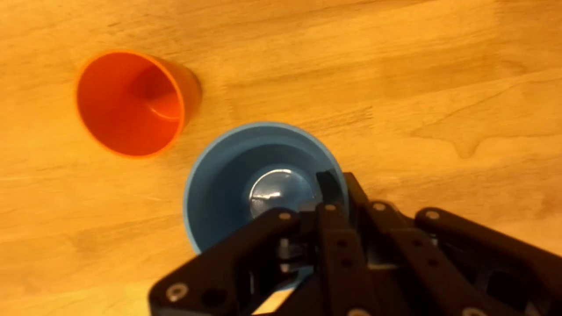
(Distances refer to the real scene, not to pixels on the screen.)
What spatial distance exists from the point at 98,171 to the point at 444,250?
33.2 cm

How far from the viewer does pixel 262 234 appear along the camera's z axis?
10.7 cm

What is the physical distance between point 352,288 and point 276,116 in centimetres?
24.5

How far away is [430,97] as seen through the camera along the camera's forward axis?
297mm

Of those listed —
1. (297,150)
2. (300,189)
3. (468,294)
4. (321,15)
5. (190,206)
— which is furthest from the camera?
(321,15)

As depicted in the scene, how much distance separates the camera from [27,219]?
1.162ft

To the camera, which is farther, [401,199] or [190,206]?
[401,199]

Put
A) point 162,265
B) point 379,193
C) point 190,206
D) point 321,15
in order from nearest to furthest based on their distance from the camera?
point 190,206, point 321,15, point 379,193, point 162,265

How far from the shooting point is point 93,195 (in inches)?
13.48

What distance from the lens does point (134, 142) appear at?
9.86 inches

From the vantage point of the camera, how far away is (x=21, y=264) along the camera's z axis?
37.2 cm

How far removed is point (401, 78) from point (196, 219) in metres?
0.22

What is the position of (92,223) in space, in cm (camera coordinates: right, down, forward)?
(-20.7, 6.9, 35.2)

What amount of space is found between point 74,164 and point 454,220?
35.1 cm

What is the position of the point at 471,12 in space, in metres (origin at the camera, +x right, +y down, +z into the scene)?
(0.160, -0.126, 0.273)

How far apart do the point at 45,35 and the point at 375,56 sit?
0.30 metres

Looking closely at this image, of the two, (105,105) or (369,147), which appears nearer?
(105,105)

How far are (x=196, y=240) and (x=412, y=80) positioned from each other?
0.780ft

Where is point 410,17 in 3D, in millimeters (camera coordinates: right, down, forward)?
(110, -123, 277)

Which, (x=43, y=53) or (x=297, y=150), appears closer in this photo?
(x=297, y=150)

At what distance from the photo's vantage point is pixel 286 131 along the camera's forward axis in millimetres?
162

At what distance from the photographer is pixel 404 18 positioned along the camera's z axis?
0.28m

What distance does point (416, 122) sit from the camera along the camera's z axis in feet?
1.00
